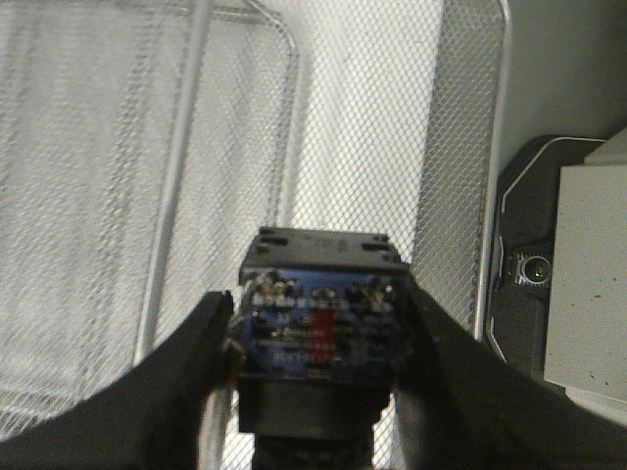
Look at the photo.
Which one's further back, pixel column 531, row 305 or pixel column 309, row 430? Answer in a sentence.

Out of pixel column 531, row 305 and pixel column 309, row 430, the one further from the camera is pixel column 531, row 305.

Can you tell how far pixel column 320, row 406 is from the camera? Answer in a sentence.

In camera coordinates, pixel column 320, row 406 has a depth of 0.101 meters.

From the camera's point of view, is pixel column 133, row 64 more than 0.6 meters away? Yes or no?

No.

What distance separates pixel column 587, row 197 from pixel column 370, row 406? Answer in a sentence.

The real-world distance between pixel column 587, row 197 and pixel column 370, row 406 is approximately 0.866 meters.

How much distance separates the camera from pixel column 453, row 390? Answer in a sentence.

The distance between the camera and pixel column 453, row 390 comes out to 0.075 meters.

